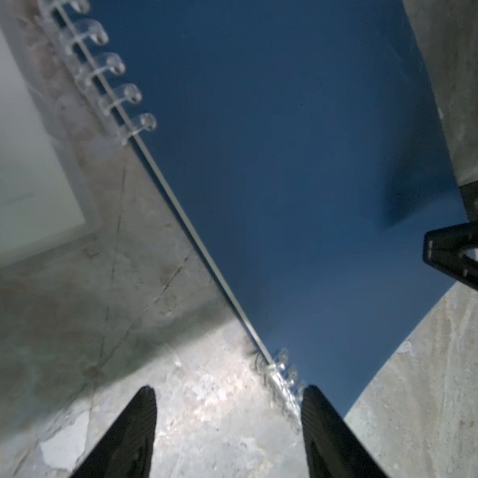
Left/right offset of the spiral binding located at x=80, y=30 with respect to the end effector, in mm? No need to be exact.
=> 51 millimetres to the left
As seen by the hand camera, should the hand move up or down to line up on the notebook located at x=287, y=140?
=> up
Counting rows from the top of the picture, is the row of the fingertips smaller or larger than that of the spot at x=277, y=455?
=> smaller
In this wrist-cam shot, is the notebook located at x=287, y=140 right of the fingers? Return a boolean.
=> true
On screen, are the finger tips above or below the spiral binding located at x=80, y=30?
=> below
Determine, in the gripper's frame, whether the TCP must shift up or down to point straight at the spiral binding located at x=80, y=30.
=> up
